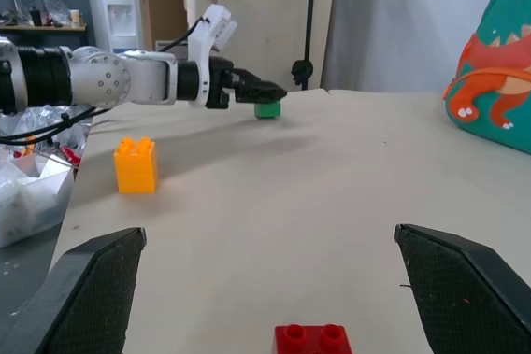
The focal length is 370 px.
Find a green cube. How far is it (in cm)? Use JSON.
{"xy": [264, 110], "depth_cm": 51.3}
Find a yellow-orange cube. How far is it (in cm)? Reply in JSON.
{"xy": [135, 158], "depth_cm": 31.3}
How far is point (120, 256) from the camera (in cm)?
8.6
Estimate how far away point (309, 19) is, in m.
0.994
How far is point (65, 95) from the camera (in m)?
0.350
